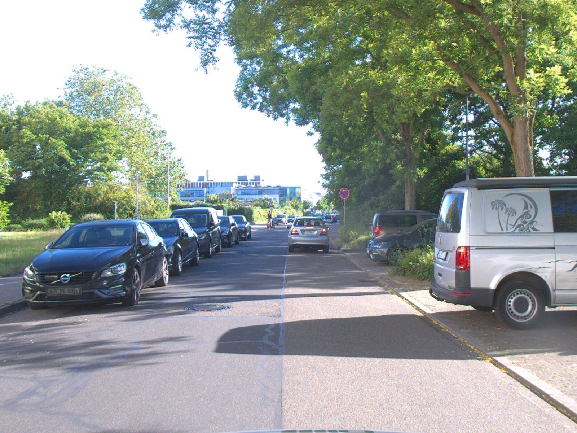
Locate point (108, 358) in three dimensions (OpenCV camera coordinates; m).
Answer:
(-1.97, 1.48, 6.41)

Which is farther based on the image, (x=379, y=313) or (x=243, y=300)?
(x=243, y=300)

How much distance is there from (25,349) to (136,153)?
52.5 m

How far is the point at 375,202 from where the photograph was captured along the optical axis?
38.8m

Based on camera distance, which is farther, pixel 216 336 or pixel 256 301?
pixel 256 301

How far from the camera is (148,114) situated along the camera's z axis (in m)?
62.9

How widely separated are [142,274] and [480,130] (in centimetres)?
3431

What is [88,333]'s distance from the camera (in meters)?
7.70

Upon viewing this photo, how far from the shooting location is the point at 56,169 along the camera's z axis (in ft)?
157

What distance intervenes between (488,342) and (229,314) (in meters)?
3.86

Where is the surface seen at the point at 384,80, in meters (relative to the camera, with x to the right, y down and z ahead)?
(3.09, -4.14, 18.57)

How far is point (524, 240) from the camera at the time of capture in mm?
7975

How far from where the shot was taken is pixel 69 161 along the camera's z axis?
48.3 m

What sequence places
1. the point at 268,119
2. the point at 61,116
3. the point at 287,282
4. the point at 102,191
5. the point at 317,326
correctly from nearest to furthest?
the point at 317,326, the point at 287,282, the point at 268,119, the point at 61,116, the point at 102,191

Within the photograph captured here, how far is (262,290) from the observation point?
12.0 meters

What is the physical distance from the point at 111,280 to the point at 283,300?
3.10 metres

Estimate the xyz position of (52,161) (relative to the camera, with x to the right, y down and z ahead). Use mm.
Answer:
(-19383, -4315, 48205)

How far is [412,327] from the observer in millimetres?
8287

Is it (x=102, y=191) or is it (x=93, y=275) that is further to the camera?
(x=102, y=191)

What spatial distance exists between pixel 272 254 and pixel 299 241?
123 centimetres

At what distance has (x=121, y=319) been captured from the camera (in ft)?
29.0

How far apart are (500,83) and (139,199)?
47058 mm

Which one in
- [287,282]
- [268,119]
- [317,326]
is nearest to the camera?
[317,326]
